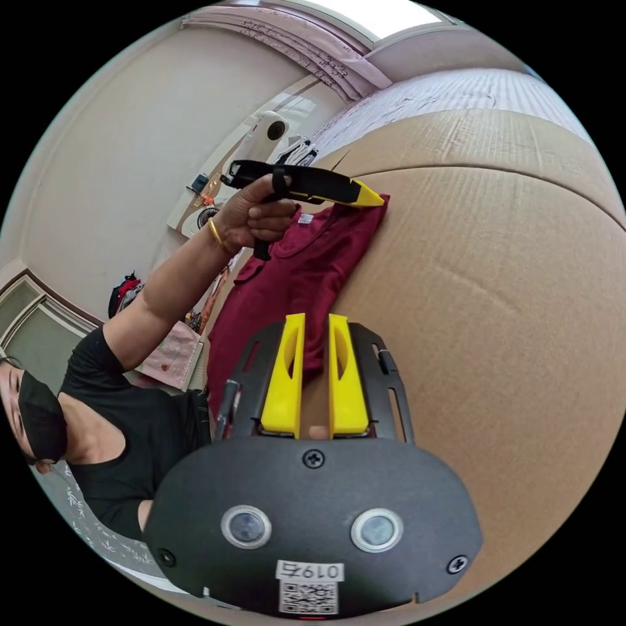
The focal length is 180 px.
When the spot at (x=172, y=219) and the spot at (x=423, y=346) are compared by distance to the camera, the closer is the spot at (x=423, y=346).
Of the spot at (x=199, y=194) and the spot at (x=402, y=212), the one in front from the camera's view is the spot at (x=402, y=212).
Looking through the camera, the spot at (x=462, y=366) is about 0.31 metres away.
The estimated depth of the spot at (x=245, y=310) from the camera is 1.35 metres.
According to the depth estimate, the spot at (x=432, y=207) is 0.48 metres from the camera.
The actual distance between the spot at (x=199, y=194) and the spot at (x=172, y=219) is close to 1.02 metres.
